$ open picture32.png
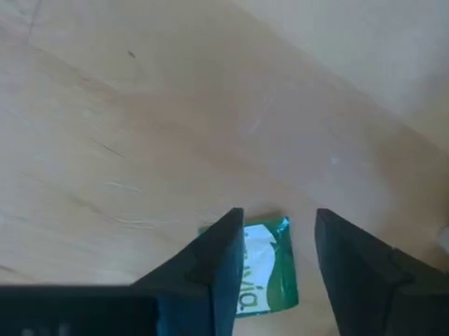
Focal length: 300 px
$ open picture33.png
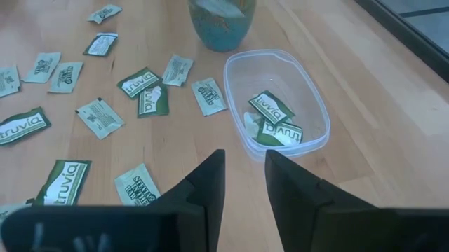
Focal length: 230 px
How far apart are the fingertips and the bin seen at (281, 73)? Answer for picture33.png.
23.5 cm

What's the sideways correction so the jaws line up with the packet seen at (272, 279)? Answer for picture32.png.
0.2 cm to the left

